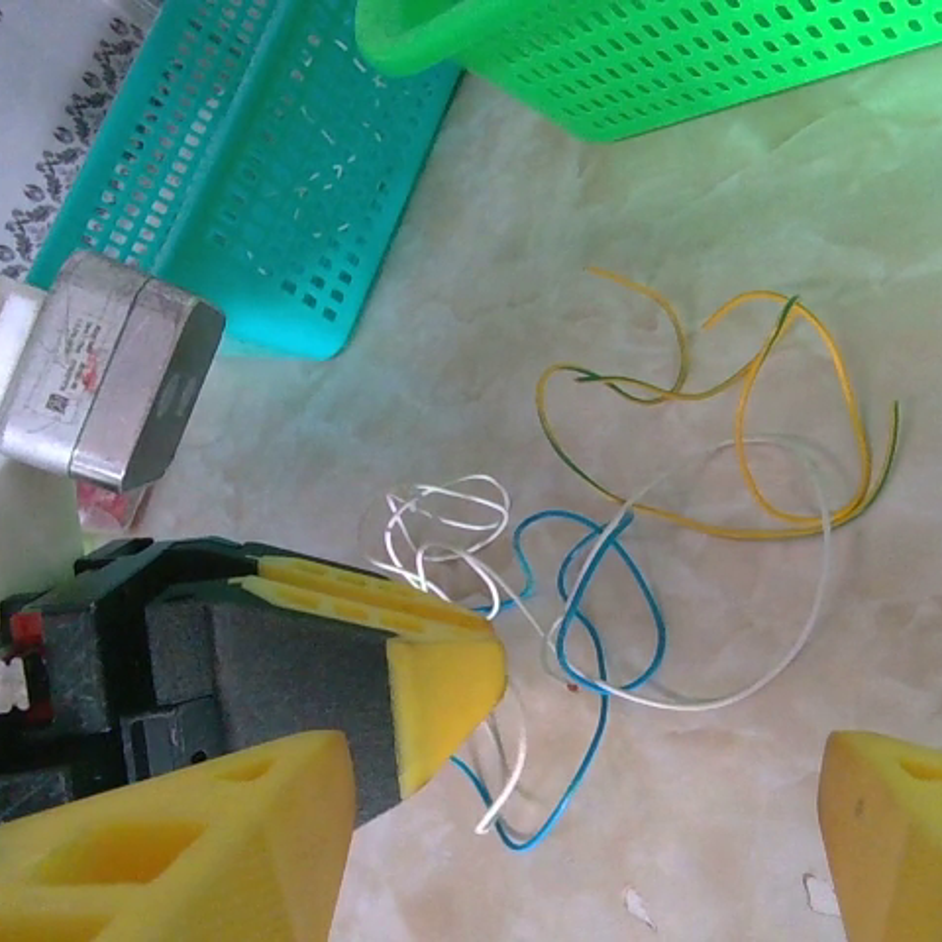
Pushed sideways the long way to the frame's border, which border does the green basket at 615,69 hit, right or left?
left
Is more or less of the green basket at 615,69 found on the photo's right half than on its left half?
more
